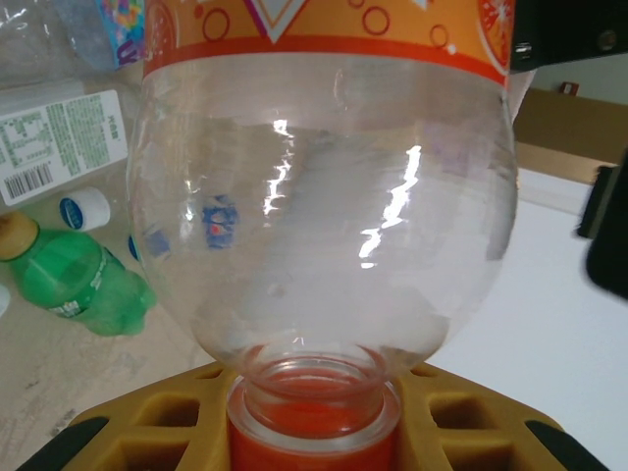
Is the orange-labelled bottle at column 324, row 196 nearer the camera than the point at column 483, row 340 is? Reply YES or NO.
YES
In terms of depth, which comes first from the camera: the point at column 118, row 67 or the point at column 189, row 380?
point at column 189, row 380
Find the depth of the point at column 78, row 300. (Unit: centimeters)
28.3
Find the depth of the point at column 469, row 156. (Unit: centimeters)
5.2
Along the viewing direction, how far away is the point at column 130, row 67 (centimeters)?
29.7
